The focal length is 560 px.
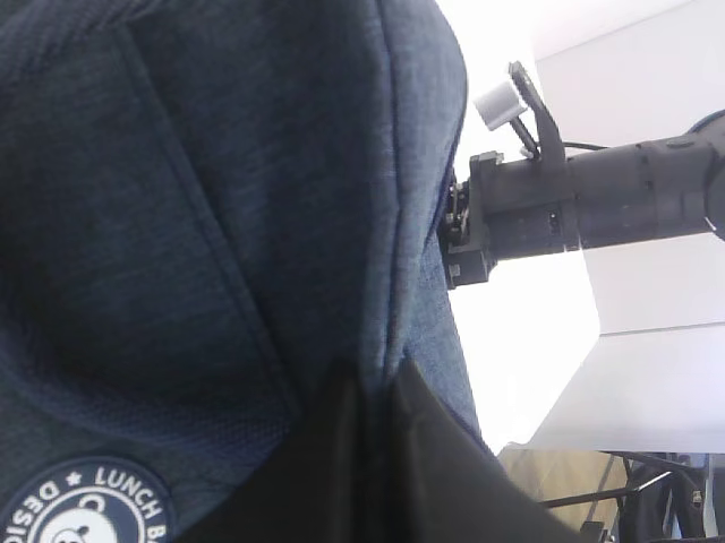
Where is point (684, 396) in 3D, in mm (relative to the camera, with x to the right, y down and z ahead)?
(955, 426, 1668)

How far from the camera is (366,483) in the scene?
9.6 centimetres

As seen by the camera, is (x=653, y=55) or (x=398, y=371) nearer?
(x=398, y=371)

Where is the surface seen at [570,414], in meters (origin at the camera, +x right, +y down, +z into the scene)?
(0.711, 0.554, 1.922)

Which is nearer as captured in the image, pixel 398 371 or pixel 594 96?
pixel 398 371

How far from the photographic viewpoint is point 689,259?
4.811 feet

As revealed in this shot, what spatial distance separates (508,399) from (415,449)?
0.54m

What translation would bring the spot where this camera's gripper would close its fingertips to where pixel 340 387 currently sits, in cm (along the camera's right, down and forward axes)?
(-0.7, -1.1, -1.9)

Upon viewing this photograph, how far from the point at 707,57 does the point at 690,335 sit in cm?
94.9

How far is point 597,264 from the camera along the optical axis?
1600 mm

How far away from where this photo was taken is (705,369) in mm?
1593

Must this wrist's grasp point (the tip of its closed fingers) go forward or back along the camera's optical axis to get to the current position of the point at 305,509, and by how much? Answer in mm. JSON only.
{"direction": "back", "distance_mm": 53}

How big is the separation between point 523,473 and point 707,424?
81.8cm

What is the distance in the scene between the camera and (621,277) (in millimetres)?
1584

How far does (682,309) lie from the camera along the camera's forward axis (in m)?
1.54

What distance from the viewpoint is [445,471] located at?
3.01 inches

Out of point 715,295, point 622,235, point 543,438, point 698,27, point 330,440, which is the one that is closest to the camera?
point 330,440

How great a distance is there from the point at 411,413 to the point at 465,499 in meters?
0.02

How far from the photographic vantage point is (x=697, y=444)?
5.685 feet

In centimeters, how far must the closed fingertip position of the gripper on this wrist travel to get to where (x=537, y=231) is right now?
27.0

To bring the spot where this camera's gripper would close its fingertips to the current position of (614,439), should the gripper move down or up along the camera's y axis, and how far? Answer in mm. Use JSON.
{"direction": "down", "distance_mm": 590}

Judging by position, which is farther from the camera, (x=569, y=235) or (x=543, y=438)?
(x=543, y=438)

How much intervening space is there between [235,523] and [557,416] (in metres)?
2.08

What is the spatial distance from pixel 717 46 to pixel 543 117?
697 millimetres

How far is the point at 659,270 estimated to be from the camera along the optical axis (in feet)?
4.99

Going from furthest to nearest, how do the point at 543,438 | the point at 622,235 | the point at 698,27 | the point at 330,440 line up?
the point at 543,438, the point at 698,27, the point at 622,235, the point at 330,440

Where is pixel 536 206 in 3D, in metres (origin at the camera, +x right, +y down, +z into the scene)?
(0.111, -0.030, 0.359)
